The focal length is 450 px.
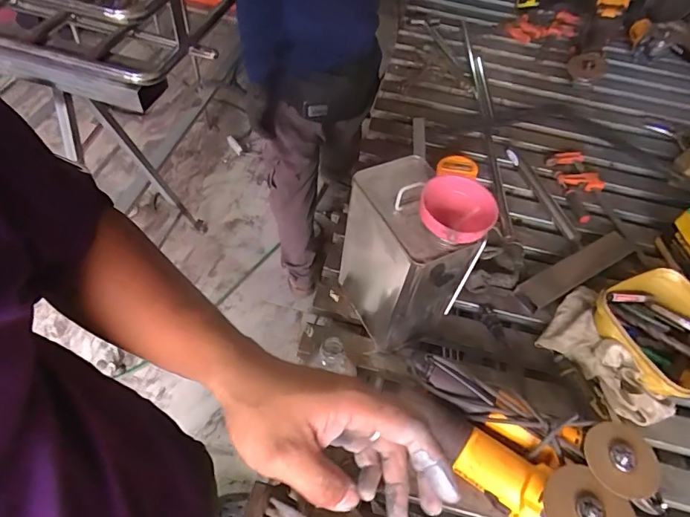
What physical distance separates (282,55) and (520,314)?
0.773m

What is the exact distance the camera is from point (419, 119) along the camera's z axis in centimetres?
98.4

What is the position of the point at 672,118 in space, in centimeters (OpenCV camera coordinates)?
(78.1, -33.4, 107.9)

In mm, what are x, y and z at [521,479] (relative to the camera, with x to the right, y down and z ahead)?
(203, 255, 522)

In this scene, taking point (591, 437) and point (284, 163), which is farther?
point (284, 163)

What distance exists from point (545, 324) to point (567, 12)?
0.990 m

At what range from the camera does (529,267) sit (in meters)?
0.792

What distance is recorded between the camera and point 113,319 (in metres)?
0.368

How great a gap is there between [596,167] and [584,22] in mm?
599

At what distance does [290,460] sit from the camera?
0.282 metres

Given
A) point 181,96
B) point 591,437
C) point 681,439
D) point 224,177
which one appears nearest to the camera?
point 591,437

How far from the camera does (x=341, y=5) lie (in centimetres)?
112.4

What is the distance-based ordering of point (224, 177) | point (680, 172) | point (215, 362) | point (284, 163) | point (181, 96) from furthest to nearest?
1. point (181, 96)
2. point (224, 177)
3. point (284, 163)
4. point (680, 172)
5. point (215, 362)

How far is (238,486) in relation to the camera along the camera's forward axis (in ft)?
4.372

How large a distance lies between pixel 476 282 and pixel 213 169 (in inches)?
61.93

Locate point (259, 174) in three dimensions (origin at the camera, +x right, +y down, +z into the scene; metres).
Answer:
(-0.395, -0.389, 2.084)

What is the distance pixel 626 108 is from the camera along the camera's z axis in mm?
1106

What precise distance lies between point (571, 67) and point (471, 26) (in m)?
0.414

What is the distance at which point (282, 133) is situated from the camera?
1.328 meters

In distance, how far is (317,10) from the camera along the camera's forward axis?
113.5cm

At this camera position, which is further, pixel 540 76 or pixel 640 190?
pixel 540 76

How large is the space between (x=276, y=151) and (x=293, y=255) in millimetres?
389

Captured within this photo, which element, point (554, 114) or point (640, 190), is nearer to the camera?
point (640, 190)
